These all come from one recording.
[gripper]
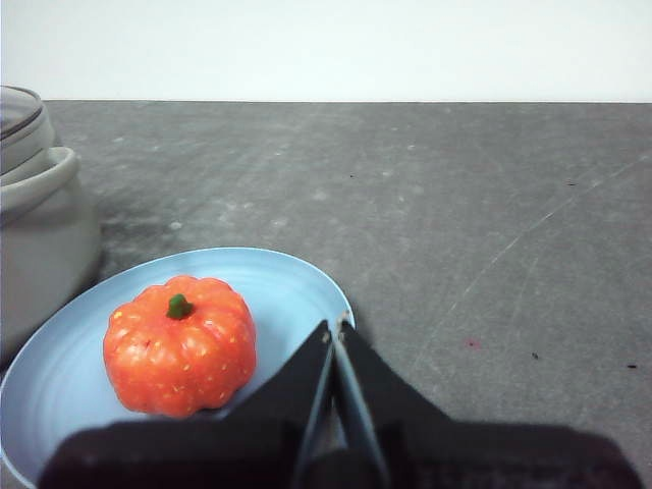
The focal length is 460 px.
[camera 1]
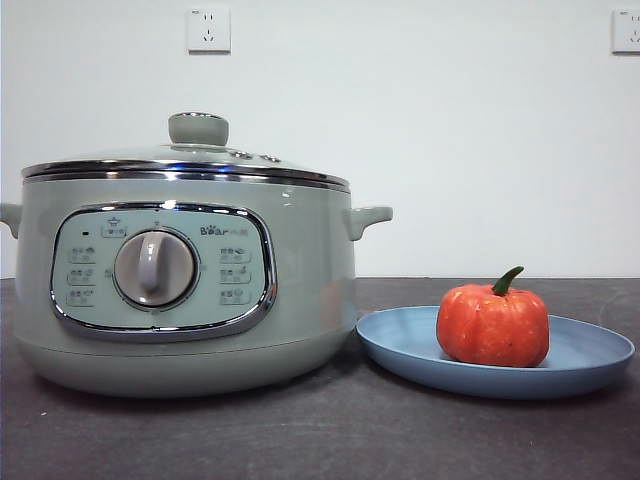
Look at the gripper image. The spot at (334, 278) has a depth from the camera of thirty-six centimetres.
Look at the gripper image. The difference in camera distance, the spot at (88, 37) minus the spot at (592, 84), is fourteen centimetres.
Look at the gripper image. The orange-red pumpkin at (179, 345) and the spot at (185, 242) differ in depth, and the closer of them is the orange-red pumpkin at (179, 345).
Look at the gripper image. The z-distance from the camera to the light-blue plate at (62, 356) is twenty-nine centimetres.
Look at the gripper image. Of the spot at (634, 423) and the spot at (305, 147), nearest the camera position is the spot at (634, 423).
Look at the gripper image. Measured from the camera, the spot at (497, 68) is sixty-nine centimetres away.
